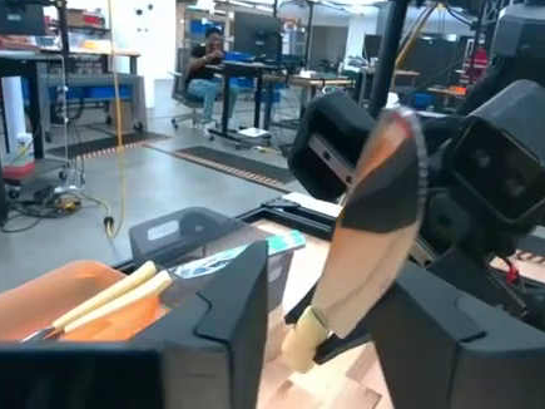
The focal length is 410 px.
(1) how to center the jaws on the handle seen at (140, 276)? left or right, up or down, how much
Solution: Left by 0.158 metres; down by 0.180 metres
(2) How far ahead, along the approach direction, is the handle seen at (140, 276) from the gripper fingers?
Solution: 0.274 metres
